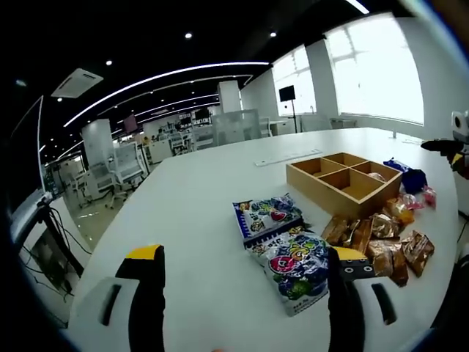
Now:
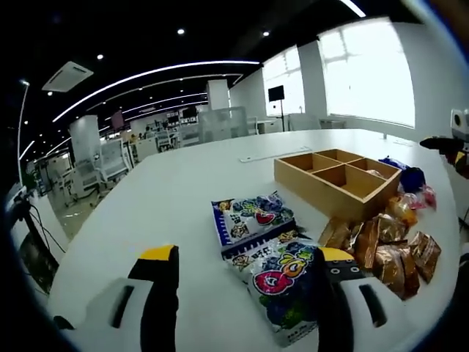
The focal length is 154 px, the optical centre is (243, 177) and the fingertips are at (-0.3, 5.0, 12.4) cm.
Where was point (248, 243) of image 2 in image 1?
[264, 235]
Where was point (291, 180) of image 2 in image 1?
[300, 183]
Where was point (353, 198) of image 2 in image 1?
[350, 199]
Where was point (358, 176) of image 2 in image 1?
[359, 179]
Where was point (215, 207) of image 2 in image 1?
[236, 207]
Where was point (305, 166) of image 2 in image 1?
[314, 169]
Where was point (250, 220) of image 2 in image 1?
[265, 217]
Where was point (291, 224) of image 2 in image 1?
[299, 221]
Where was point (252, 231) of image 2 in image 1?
[267, 226]
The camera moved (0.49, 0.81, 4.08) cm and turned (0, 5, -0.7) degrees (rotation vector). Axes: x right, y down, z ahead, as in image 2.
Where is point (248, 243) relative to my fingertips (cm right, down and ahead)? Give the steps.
Same point in image 1: (264, 235)
Lens distortion: small
Without the rotation = (264, 235) rotated by (0, -5, 0.7) degrees = (250, 235)
Disparity in y = 235 - 243 = -8 px, too small to triangulate
Depth ≈ 14.3 cm
Right of the camera ≈ 0.5 cm
Down from the camera ≈ 6.5 cm
From the fingertips = (right, down, depth) - fingertips = (0.5, 6.5, 14.3) - (-0.3, 5.0, 12.4) = (0.8, 1.5, 1.9) cm
If I closed now, would that point be between the fingertips? no
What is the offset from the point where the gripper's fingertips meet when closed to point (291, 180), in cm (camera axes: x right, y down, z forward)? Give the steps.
Same point in image 1: (300, 183)
Lens distortion: small
Without the rotation = (300, 183) rotated by (0, -5, 0.7) degrees = (285, 183)
Disparity in x = 285 - 291 = -6 px, too small to triangulate
Depth ≈ 26.6 cm
Right of the camera ≈ 8.5 cm
Down from the camera ≈ 0.6 cm
From the fingertips = (right, down, depth) - fingertips = (8.5, 0.6, 26.6) - (-0.3, 5.0, 12.4) = (8.8, -4.4, 14.2) cm
If I closed now, would that point be between the fingertips? no
